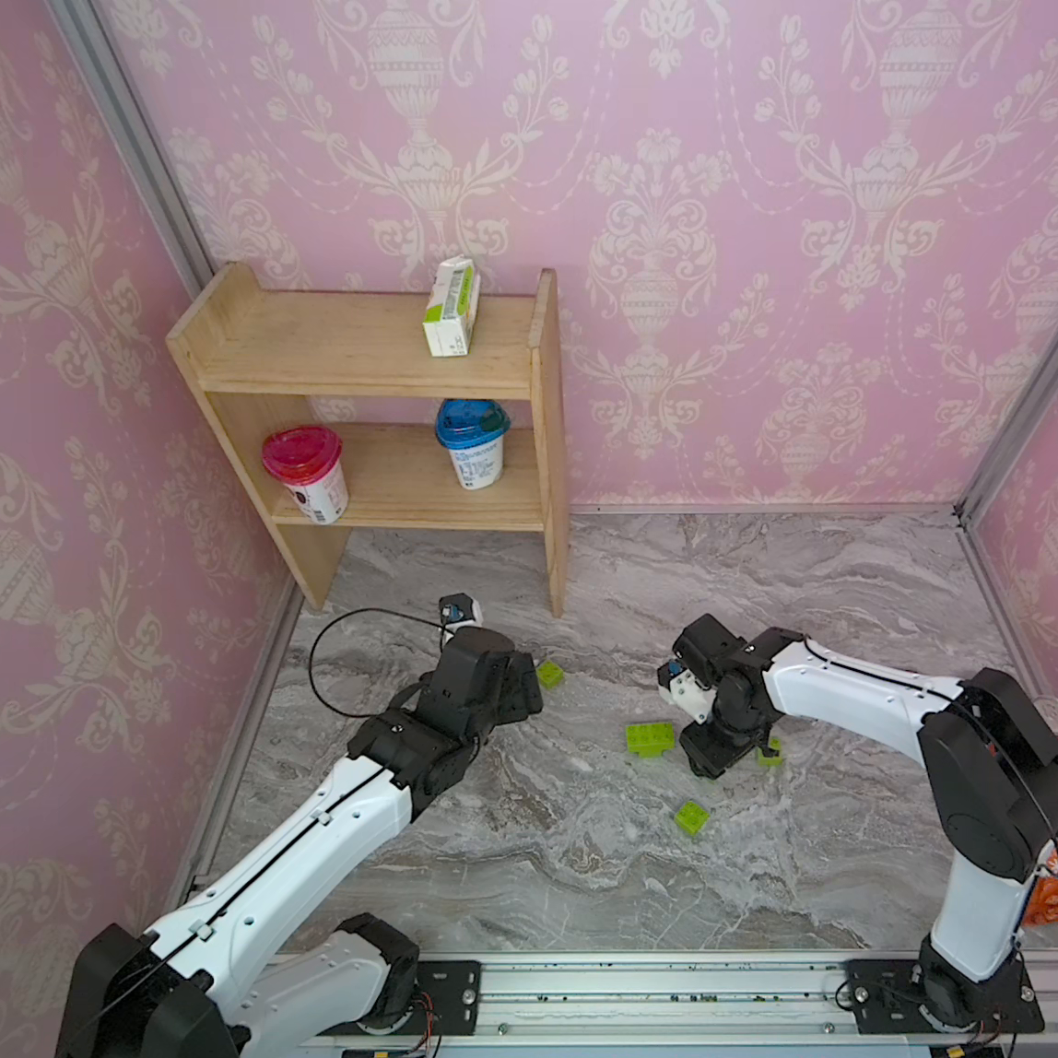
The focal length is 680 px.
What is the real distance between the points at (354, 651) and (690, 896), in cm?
60.0
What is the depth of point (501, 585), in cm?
112.6
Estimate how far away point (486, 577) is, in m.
1.138
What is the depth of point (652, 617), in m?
1.086
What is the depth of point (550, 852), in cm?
85.9
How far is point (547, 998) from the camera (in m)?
0.768
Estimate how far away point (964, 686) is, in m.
0.528
